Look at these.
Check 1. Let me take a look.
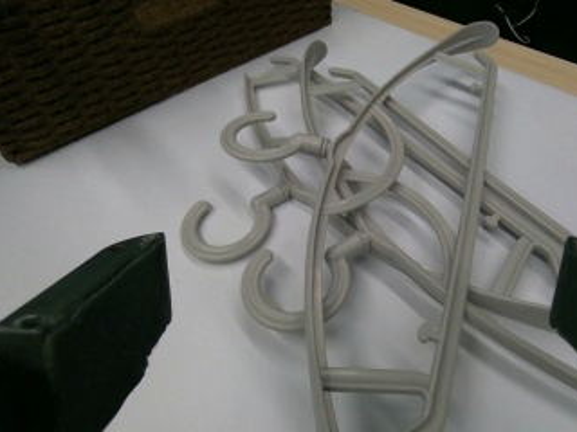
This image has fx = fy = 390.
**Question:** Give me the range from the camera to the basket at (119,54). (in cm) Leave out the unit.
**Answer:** 36.1

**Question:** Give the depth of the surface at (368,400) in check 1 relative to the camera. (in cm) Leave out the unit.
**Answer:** 20.0

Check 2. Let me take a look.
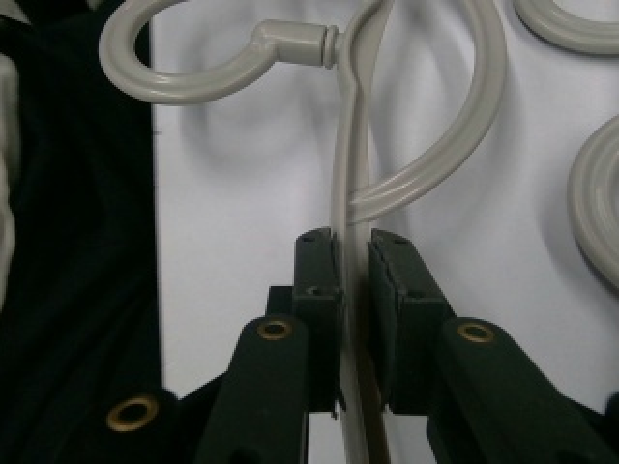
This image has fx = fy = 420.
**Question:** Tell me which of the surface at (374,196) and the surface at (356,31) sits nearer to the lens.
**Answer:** surface at (374,196)

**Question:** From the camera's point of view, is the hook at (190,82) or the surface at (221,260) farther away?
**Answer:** surface at (221,260)

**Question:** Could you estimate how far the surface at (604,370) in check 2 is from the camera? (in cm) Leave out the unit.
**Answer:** 11.2

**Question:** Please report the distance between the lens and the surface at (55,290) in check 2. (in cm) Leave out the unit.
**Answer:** 20.9

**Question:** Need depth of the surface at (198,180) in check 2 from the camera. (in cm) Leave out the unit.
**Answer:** 15.7

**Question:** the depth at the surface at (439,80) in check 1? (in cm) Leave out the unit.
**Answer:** 38.4

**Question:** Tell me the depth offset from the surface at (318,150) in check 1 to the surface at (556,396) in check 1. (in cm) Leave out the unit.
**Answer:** -13.1

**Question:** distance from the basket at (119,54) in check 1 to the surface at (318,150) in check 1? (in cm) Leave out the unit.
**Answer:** 20.1

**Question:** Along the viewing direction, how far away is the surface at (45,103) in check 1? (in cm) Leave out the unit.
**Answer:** 34.8

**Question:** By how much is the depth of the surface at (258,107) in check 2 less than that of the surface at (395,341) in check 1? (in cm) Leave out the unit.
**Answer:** 5.4

